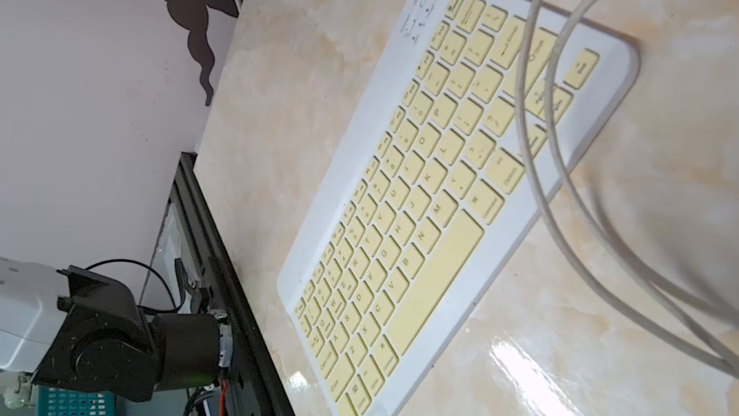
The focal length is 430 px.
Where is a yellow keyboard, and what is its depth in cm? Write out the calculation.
Position in the image: (423, 212)
Edges: (333, 410), (525, 0)
Apparent size = sqrt((525 - 333)^2 + (410 - 0)^2) = 453 px
Actual size ≈ 24.7 cm
Depth = focal length * actual size / apparent size = 430 * 24.7 / 453 = 23.4 cm
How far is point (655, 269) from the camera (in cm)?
15.6
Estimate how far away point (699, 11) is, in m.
0.15
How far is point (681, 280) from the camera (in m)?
0.15
